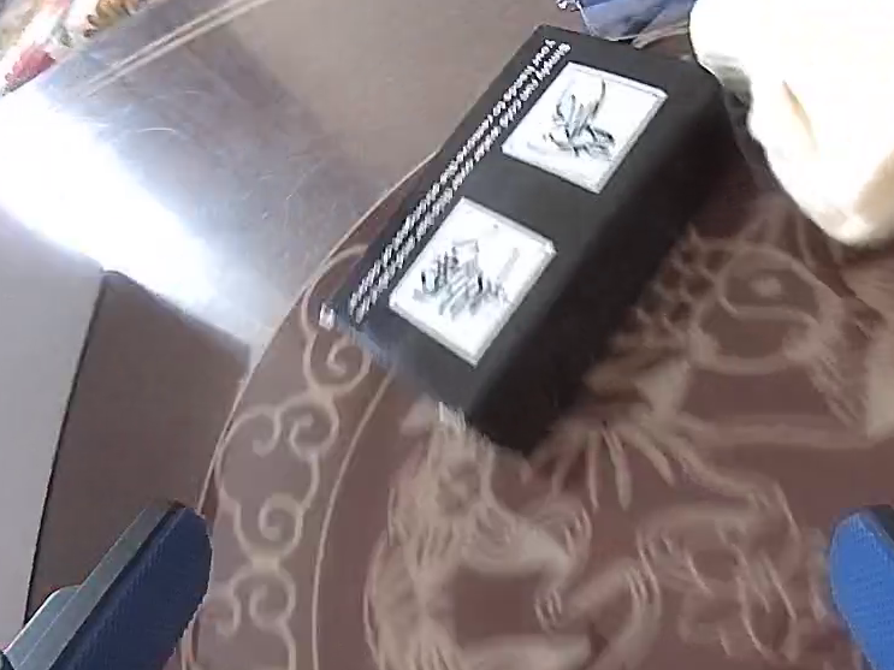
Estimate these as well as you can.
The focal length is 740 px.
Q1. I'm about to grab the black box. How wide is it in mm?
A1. 62

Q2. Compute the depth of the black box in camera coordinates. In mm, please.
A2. 168

